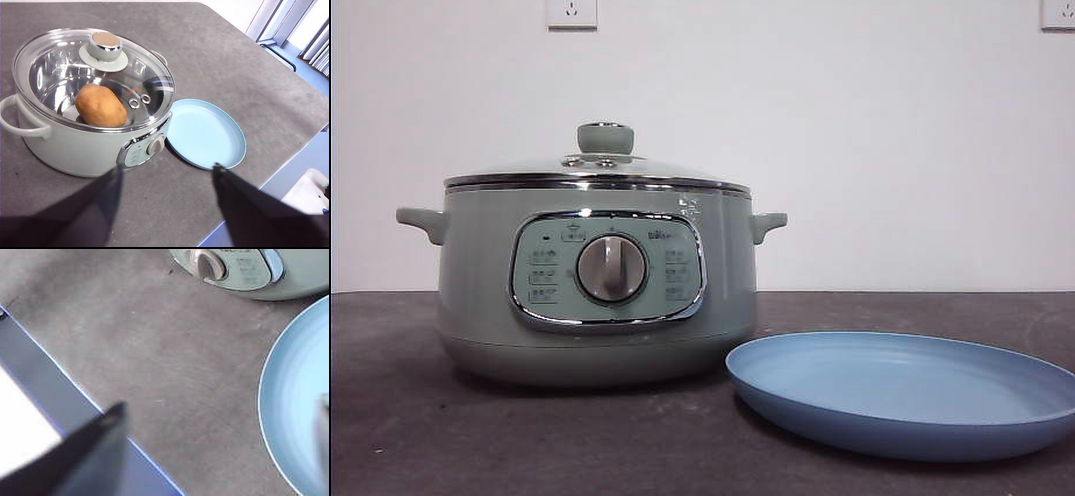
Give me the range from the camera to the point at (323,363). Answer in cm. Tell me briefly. Maybe 40.6 centimetres.
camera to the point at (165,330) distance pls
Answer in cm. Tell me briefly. About 50.0 centimetres.
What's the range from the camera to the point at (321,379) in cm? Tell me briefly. The point at (321,379) sits about 40.2 centimetres away.
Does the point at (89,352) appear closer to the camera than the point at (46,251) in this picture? Yes
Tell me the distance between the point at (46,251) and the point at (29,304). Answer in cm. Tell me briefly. roughly 7.9 centimetres
